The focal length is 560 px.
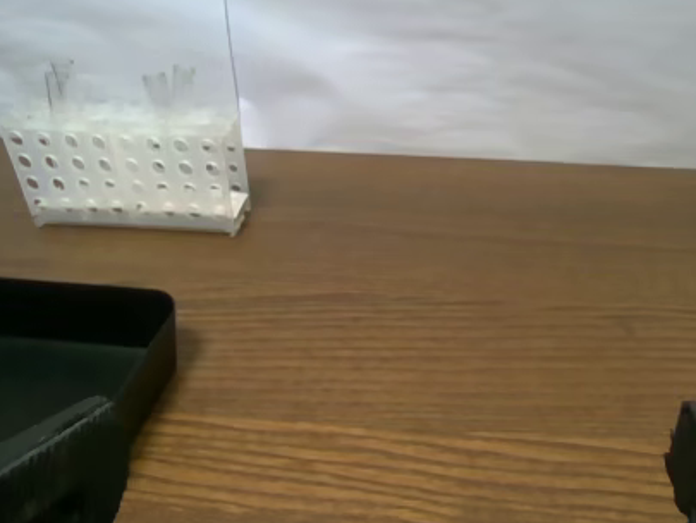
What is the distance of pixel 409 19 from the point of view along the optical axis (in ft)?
1.80

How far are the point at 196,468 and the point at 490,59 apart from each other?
0.46 meters

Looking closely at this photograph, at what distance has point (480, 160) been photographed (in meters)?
0.61

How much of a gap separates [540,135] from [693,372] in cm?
33.1

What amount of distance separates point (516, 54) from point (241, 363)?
407mm

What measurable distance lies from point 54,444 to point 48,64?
65.3 centimetres

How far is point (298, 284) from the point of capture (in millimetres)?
424

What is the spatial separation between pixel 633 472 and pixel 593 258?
0.21m

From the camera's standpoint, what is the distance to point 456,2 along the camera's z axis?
1.749 ft

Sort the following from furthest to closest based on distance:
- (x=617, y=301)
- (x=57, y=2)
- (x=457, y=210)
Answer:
(x=57, y=2) > (x=457, y=210) > (x=617, y=301)

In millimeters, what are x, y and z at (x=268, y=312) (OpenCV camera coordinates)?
(-54, 35, 397)

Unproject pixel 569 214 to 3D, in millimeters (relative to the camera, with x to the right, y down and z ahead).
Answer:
(205, -44, 504)

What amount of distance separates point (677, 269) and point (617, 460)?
214 millimetres

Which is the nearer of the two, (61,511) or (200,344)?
(61,511)

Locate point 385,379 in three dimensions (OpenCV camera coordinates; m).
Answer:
(0.024, 0.071, 0.338)

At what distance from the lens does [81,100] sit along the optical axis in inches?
25.52

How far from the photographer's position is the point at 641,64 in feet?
1.75

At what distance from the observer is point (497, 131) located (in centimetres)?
59.7

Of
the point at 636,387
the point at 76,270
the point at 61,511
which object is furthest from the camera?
the point at 76,270

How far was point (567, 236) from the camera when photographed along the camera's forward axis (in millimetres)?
472

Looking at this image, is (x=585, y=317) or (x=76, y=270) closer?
(x=585, y=317)

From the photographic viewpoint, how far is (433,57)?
566 millimetres

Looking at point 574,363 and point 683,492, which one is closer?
point 683,492
